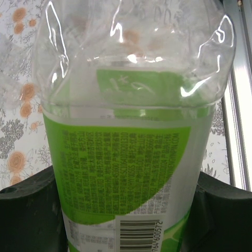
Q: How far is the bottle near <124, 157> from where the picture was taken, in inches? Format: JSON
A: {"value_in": 2.2}
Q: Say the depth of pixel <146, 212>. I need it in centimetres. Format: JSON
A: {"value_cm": 6.6}
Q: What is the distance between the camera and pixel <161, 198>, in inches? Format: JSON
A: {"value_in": 2.5}
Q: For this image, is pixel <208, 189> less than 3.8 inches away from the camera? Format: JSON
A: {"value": true}
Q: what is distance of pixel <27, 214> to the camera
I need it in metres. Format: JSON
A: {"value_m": 0.060}
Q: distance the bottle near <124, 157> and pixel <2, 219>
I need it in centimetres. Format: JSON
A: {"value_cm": 3.5}
